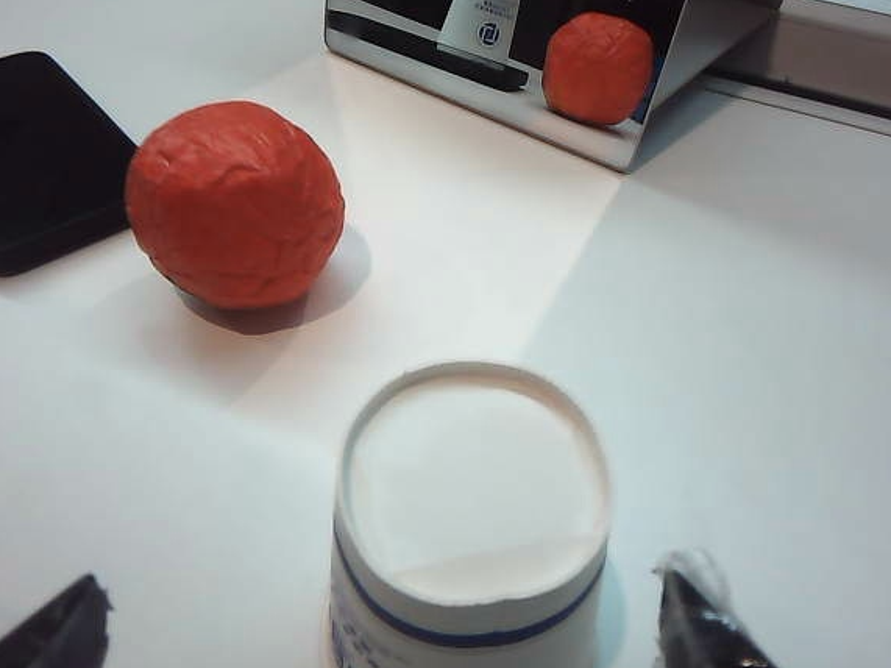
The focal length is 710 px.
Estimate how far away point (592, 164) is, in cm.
34.5
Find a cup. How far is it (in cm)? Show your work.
Location: (472, 498)
Opposite edges: (334, 517), (605, 534)
Span in pixels = √((605 − 334)² + (534 − 517)²) = 272 px
Real span ≈ 4.9 cm
Depth = focal length × real span / span in pixels = 710 × 4.9 / 272 = 12.8 cm
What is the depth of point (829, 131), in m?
0.368
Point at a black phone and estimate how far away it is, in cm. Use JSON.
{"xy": [35, 158], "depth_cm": 31.8}
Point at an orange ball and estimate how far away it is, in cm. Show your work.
Location: (233, 198)
Opposite edges: (178, 286), (288, 121)
Span in pixels = √((288 − 178)² + (286 − 121)²) = 198 px
Real span ≈ 6.8 cm
Depth = focal length × real span / span in pixels = 710 × 6.8 / 198 = 24.4 cm
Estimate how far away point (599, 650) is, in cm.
19.3
